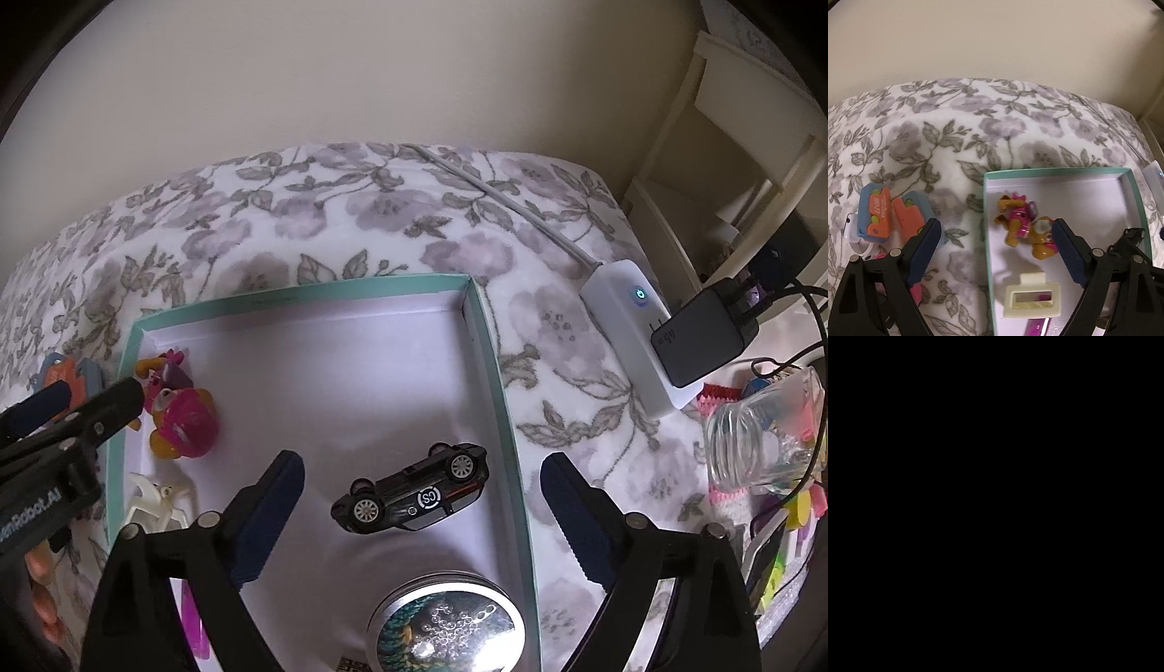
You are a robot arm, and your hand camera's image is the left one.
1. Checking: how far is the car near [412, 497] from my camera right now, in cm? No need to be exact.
12
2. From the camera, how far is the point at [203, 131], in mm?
243
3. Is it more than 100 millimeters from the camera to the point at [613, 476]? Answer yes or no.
yes
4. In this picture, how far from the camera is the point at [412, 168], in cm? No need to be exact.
27
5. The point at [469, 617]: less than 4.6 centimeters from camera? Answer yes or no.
no
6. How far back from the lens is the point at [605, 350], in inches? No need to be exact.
8
